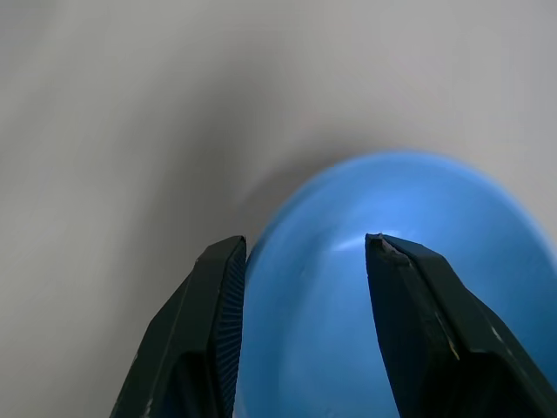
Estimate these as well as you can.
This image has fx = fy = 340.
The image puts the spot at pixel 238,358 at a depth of 7.9 cm.
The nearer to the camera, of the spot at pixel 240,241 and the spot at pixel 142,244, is the spot at pixel 240,241.
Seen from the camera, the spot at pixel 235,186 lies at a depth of 16.8 cm.
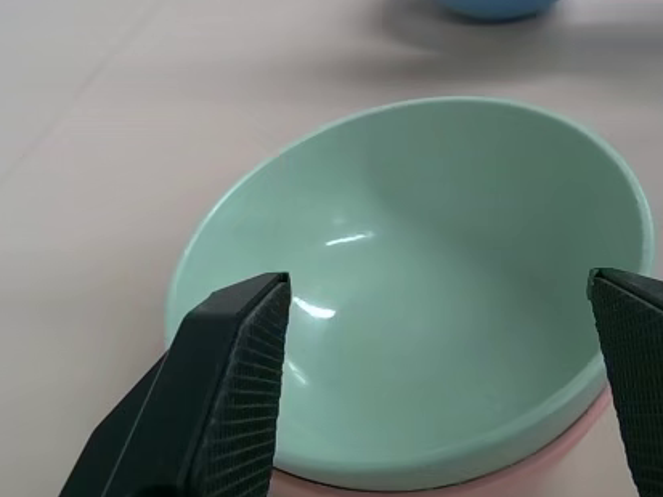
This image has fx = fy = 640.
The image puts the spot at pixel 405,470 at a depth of 14.0 cm.
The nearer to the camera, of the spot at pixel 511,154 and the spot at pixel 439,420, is the spot at pixel 439,420.
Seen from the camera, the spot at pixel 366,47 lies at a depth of 40.8 cm.
